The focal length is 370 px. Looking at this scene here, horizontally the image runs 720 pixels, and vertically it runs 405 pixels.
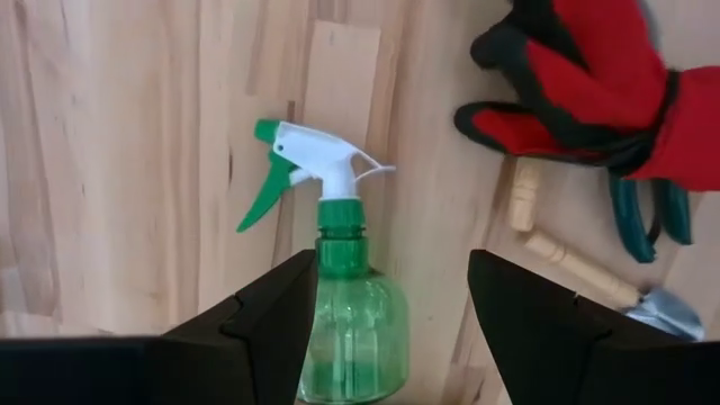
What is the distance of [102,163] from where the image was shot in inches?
10.07

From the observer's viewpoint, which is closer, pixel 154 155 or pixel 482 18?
pixel 482 18

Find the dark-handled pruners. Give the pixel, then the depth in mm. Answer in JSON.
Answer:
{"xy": [629, 215], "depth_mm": 235}

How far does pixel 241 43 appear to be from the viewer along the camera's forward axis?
9.02 inches

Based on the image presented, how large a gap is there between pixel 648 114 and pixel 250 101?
0.22 m

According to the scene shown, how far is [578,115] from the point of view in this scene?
6.51 inches

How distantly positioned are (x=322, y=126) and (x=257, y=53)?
61 mm

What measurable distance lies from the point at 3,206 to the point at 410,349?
326 millimetres

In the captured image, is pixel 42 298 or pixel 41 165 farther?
pixel 42 298

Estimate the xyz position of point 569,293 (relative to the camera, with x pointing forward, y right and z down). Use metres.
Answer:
(0.076, 0.043, 0.018)

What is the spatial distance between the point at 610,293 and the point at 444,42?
21.7 centimetres

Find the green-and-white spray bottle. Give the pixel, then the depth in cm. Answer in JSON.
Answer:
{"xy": [336, 280], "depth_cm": 21.6}

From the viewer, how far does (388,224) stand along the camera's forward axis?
26.1 cm

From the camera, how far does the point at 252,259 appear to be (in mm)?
273

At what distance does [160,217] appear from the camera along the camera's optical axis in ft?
0.87

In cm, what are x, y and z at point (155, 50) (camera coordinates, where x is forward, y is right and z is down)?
(23.2, -13.3, -10.0)

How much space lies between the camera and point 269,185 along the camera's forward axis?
0.23 m

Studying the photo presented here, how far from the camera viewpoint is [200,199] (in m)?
0.26

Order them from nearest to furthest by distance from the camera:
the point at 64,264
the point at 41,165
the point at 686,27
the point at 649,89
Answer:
the point at 649,89 < the point at 686,27 < the point at 41,165 < the point at 64,264
